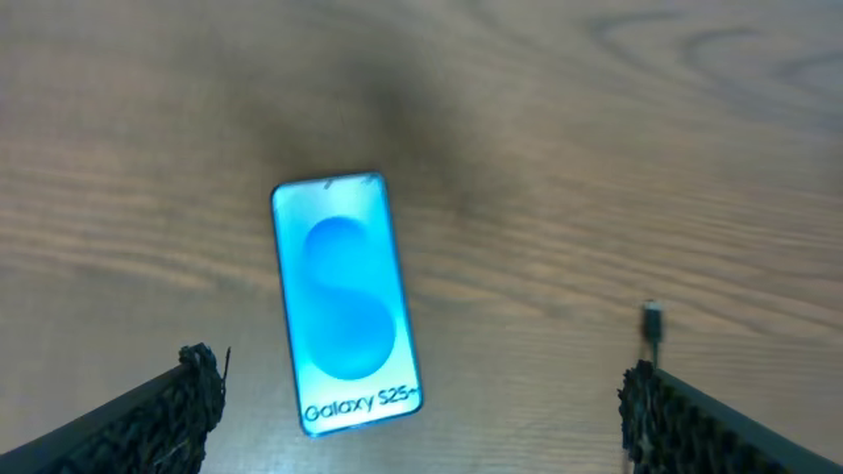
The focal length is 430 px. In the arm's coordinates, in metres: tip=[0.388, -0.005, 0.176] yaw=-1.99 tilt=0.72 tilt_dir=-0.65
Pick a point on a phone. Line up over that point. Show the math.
Phone: pixel (352, 349)
Spot straight below the gripper: (366, 358)
Offset right in the picture ~ -0.009 m
Offset up in the picture ~ 0.006 m
Picture right, in the arm's axes = (cos(yaw), sin(yaw)) = (cos(-1.99), sin(-1.99)) = (-0.407, -0.913)
Picture up, in the arm's axes = (-sin(yaw), cos(yaw)) = (0.913, -0.407)
Move = offset right * picture right + offset up * picture up = -0.009 * (-0.407, -0.913) + 0.006 * (0.913, -0.407) = (0.009, 0.006) m
Target = tip + move = (0.388, -0.005) + (0.009, 0.006) = (0.397, 0.001) m
Distance to move = sqrt(0.009**2 + 0.006**2) = 0.011 m
Lined up before the move (within 0.02 m)? 0.011 < 0.02, so yes
